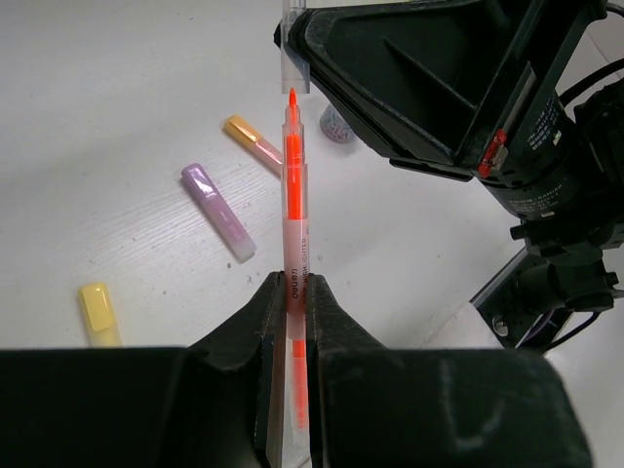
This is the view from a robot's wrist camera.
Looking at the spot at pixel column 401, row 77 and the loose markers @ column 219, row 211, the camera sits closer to the spot at pixel column 401, row 77.
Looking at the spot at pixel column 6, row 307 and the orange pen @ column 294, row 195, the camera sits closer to the orange pen @ column 294, row 195.
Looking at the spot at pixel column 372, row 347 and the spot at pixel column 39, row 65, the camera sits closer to the spot at pixel column 372, row 347.
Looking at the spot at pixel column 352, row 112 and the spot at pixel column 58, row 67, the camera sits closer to the spot at pixel column 352, row 112.
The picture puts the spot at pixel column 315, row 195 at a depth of 48cm.
